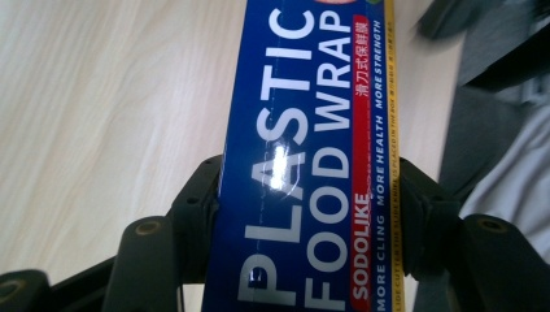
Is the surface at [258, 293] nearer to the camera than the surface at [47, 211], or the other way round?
The surface at [258, 293]
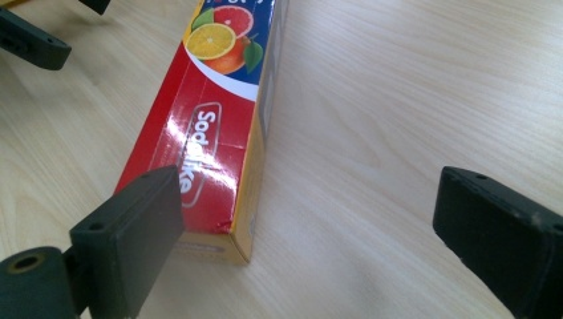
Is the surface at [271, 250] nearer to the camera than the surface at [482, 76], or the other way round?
The surface at [271, 250]
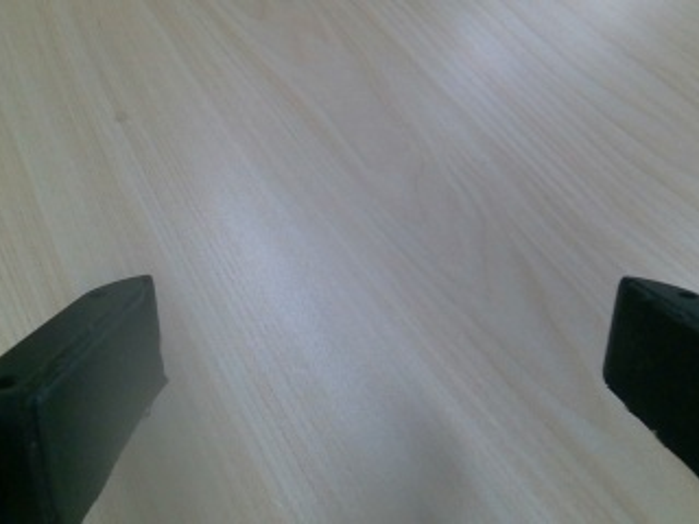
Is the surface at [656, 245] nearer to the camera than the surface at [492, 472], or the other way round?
The surface at [492, 472]
